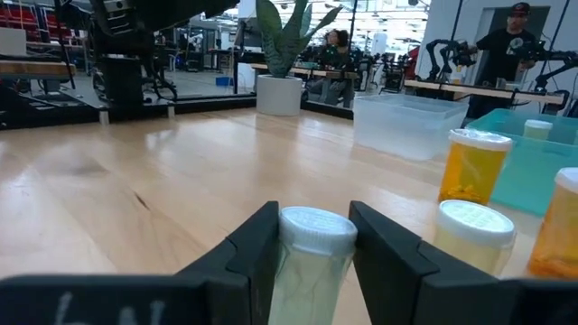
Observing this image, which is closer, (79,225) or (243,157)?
(79,225)

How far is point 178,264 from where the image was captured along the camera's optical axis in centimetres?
17.0

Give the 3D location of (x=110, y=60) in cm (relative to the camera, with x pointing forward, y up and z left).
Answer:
(45.2, 16.2, 28.1)

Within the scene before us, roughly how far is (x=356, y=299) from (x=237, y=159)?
0.759 ft

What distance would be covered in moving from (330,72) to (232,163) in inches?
148.28

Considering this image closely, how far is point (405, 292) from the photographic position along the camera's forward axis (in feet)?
0.211

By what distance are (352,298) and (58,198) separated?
23.8cm

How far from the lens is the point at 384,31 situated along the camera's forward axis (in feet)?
12.662

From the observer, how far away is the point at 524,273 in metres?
0.185

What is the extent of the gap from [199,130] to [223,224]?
28.5 centimetres

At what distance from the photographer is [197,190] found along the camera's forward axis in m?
0.262

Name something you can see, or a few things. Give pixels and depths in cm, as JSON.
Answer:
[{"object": "small pale bottle", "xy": [314, 262], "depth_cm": 8.8}, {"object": "white cap", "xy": [314, 229], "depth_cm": 8.7}]

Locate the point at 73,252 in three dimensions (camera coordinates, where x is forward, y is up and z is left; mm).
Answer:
(174, -54, 131)

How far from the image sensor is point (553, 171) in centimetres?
25.0

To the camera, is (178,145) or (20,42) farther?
(20,42)

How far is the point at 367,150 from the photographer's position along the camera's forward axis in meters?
0.421

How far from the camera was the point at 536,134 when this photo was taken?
0.365 metres

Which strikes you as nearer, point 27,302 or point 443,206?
point 27,302
